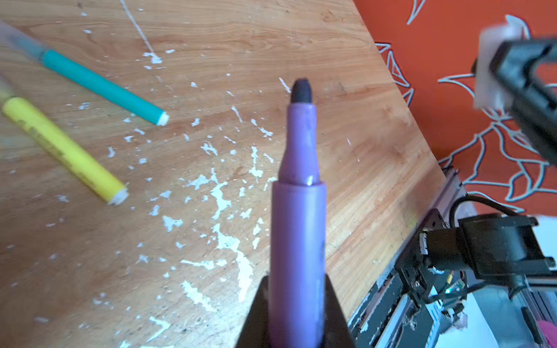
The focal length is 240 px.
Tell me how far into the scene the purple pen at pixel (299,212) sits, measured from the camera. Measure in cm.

5.9 centimetres

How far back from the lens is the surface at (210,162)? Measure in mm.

258 millimetres

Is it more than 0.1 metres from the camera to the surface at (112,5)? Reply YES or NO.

YES

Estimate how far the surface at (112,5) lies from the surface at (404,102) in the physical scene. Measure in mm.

584 millimetres

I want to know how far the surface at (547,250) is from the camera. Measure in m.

0.292 metres

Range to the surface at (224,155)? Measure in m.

0.268 metres

